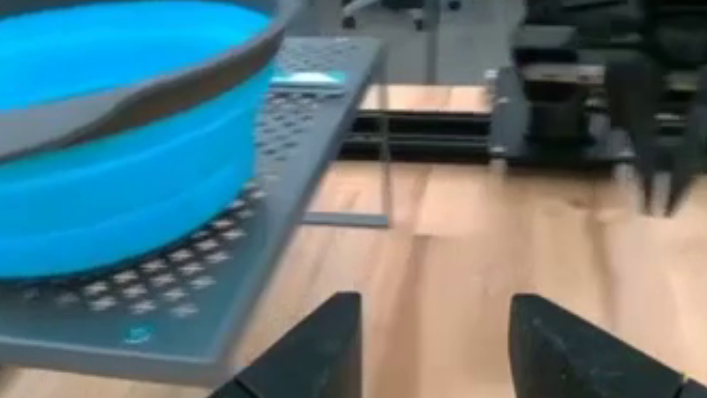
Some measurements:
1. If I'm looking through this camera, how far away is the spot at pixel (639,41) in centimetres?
35.7 centimeters
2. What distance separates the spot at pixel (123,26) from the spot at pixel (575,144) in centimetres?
40.4 centimeters
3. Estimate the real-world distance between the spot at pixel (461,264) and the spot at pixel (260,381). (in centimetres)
44.6 centimeters
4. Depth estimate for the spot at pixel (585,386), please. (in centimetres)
7.4 centimeters
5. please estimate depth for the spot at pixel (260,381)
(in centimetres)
7.5 centimeters
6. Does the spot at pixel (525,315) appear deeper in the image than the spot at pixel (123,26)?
No
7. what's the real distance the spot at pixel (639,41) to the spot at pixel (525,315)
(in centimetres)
30.5 centimeters
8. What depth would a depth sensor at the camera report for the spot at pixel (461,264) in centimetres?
51.1 centimeters
